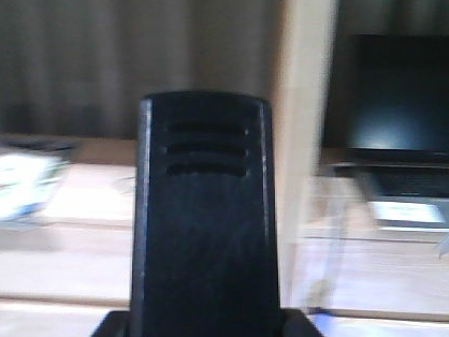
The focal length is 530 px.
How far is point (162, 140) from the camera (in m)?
0.120
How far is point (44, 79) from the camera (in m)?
1.015
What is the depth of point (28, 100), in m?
1.037
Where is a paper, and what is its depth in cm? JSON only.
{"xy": [408, 211], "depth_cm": 74.8}
